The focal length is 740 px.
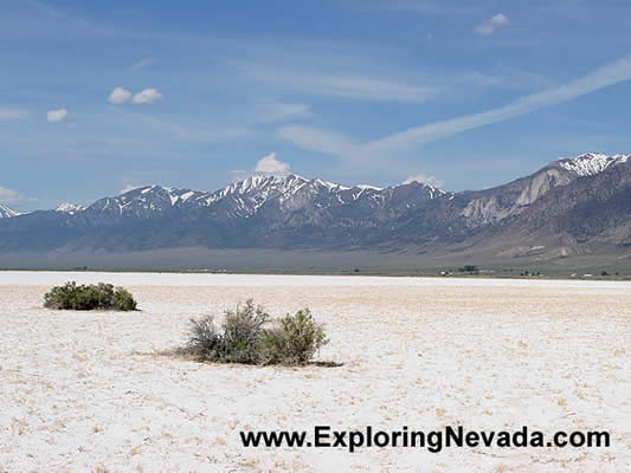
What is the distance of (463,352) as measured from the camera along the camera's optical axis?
17380mm

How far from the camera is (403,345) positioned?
18.8 m

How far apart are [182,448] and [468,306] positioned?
28484mm

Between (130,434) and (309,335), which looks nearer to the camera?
(130,434)

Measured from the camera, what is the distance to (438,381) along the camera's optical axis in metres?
13.2

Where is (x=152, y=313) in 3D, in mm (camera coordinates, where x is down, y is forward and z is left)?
(2901, 27782, 6108)

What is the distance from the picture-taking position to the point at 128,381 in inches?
490

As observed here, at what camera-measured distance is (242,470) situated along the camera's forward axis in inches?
311

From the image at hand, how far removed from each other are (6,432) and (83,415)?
1193 millimetres

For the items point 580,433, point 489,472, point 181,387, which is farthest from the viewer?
point 181,387

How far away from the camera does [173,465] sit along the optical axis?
7965 millimetres

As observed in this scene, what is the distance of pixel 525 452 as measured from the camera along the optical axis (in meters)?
8.74

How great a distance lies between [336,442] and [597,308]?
30.0m

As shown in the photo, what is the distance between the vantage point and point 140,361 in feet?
48.8

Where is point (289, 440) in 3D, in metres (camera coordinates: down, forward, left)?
(2.47, 9.01, 0.32)

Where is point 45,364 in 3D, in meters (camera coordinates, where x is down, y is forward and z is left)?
(2.37, 13.70, 4.98)

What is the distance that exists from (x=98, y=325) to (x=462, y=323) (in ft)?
39.9

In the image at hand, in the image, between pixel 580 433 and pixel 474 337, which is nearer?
pixel 580 433

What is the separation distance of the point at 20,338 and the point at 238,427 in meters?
9.97

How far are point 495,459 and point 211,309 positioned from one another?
24.2 meters

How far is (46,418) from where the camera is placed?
31.6 feet

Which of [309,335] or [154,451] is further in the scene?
[309,335]

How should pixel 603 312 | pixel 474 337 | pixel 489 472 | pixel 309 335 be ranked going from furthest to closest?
pixel 603 312
pixel 474 337
pixel 309 335
pixel 489 472
